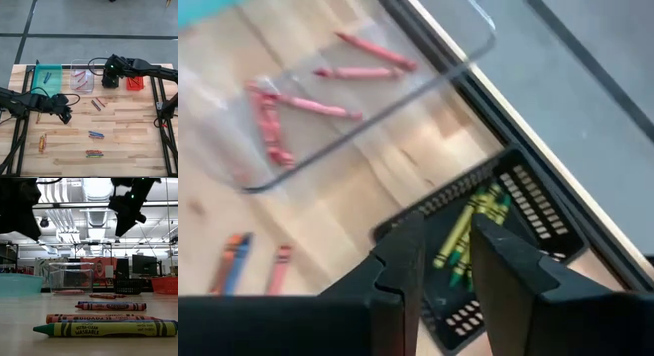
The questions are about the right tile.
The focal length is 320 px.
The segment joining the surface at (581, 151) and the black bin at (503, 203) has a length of 1.175 m.
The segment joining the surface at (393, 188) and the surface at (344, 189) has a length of 0.048 m.
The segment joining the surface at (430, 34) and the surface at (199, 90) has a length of 0.245 m.
